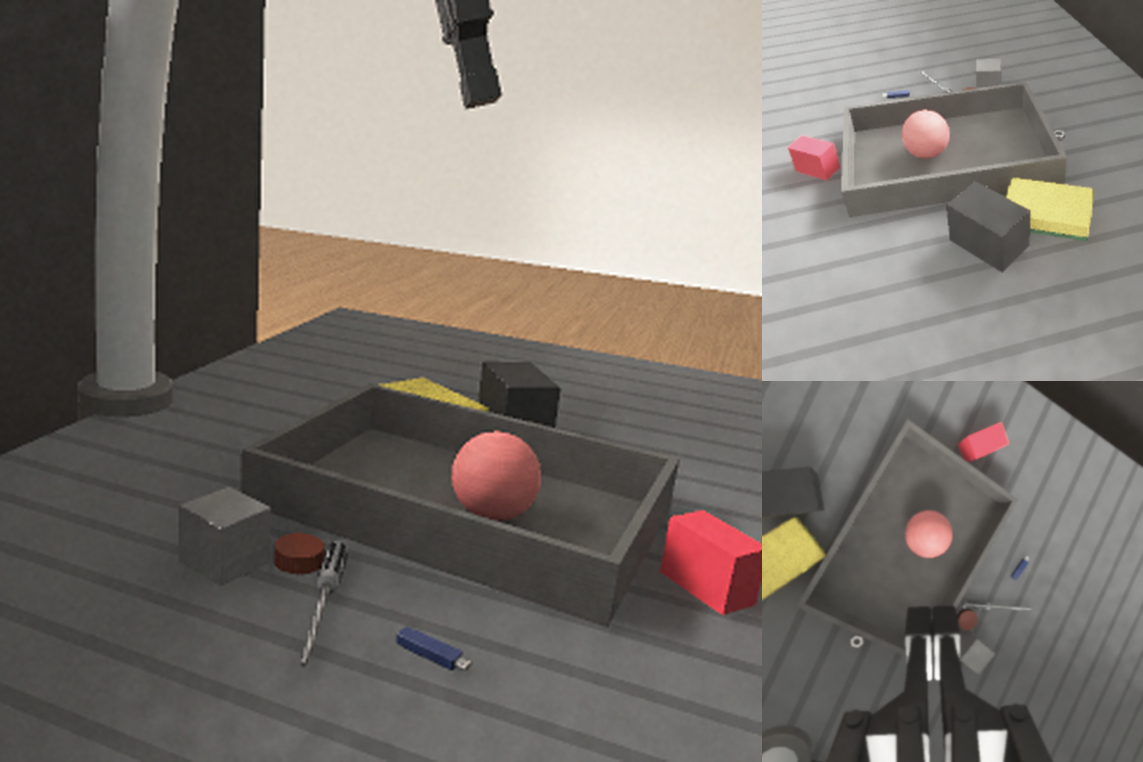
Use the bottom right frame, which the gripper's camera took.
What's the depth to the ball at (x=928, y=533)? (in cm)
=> 36.3
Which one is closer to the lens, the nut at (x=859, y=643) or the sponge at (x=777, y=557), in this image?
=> sponge
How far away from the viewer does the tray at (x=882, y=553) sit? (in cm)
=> 41.2
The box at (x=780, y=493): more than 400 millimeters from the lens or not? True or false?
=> False
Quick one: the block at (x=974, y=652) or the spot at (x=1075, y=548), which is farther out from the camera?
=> spot at (x=1075, y=548)
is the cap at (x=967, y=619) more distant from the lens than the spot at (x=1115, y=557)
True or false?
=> False
